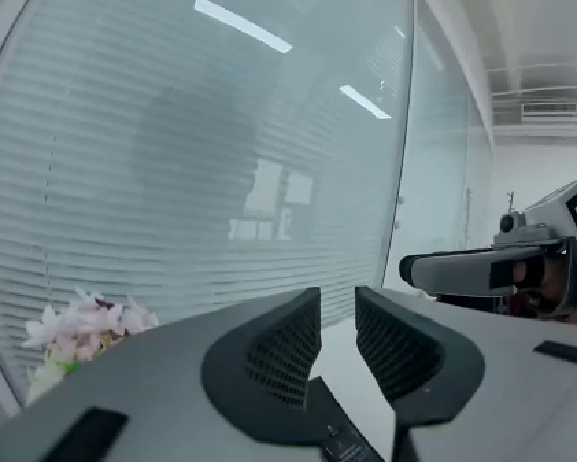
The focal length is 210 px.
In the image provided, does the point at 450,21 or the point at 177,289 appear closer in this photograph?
the point at 177,289

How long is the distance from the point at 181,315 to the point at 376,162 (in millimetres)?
653

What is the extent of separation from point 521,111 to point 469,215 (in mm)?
2007

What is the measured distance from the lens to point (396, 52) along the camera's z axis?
51.8cm

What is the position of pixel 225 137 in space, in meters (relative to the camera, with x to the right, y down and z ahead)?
(-0.127, -0.172, 0.372)

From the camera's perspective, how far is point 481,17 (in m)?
0.723

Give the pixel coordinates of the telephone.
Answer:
(344, 450)

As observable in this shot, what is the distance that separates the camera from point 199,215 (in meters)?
0.393

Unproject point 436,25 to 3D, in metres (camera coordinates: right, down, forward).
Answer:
(0.816, -1.186, 0.619)

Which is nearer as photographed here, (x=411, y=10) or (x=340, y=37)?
(x=340, y=37)

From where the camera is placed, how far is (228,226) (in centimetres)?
42.8

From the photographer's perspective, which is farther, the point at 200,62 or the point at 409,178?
the point at 409,178

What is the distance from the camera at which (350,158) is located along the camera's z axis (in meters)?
0.532

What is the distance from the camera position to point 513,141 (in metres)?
1.599

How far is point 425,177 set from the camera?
766mm

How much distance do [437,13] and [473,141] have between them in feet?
3.621

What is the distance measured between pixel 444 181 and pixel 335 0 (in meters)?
1.028

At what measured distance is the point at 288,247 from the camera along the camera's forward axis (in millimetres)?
513
